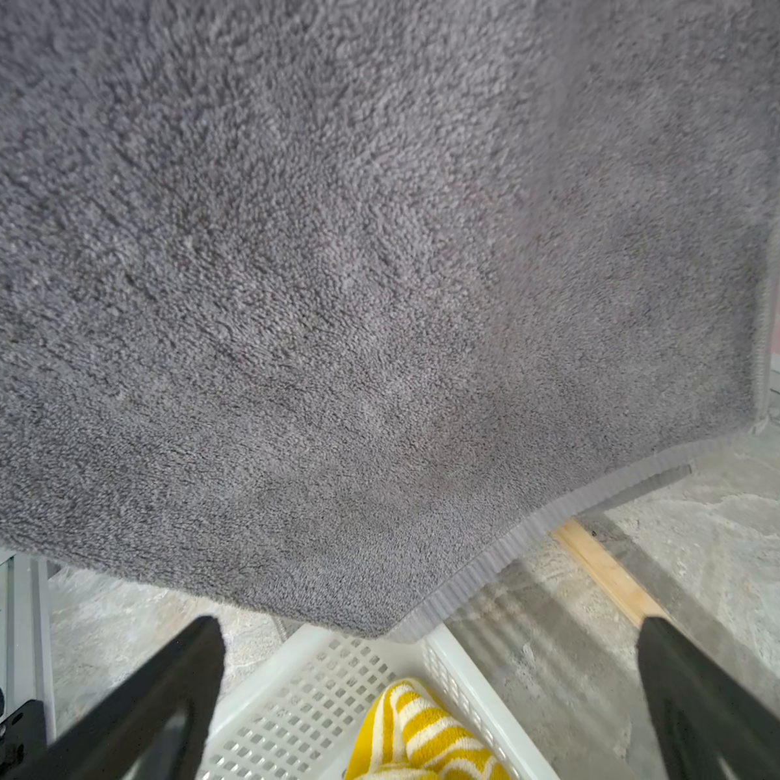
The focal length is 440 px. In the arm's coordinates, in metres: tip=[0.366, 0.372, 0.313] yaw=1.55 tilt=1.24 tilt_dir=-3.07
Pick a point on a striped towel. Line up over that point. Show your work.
Striped towel: pixel (413, 743)
Where the gripper would land: (524, 759)
Error right in the image ≈ -0.071 m
Error up in the image ≈ 0.012 m
Image right, in the arm's axes = (cos(yaw), sin(yaw)) = (cos(1.55), sin(1.55)) = (0.021, 1.000)
Image up, in the arm's axes = (-sin(yaw), cos(yaw)) = (-1.000, 0.021)
Move = error right × image right + error up × image up = -0.071 × (0.021, 1.000) + 0.012 × (-1.000, 0.021) = (-0.013, -0.071) m
New position = tip + move = (0.366, 0.372) + (-0.013, -0.071) = (0.353, 0.301) m
Length of the move = √((-0.013)² + (-0.071)²) = 0.072 m
Already lined up (within 0.02 m)? 0.072 ≥ 0.02, so no
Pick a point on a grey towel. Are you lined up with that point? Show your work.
Grey towel: pixel (305, 288)
Where the gripper would land: (524, 759)
Error right in the image ≈ -0.029 m
Error up in the image ≈ 0.072 m
Image right, in the arm's axes = (cos(yaw), sin(yaw)) = (cos(1.55), sin(1.55)) = (0.021, 1.000)
Image up, in the arm's axes = (-sin(yaw), cos(yaw)) = (-1.000, 0.021)
Move = error right × image right + error up × image up = -0.029 × (0.021, 1.000) + 0.072 × (-1.000, 0.021) = (-0.073, -0.027) m
New position = tip + move = (0.366, 0.372) + (-0.073, -0.027) = (0.293, 0.345) m
Length of the move = √((-0.073)² + (-0.027)²) = 0.078 m
Lined up (within 0.02 m)? 0.078 ≥ 0.02, so no
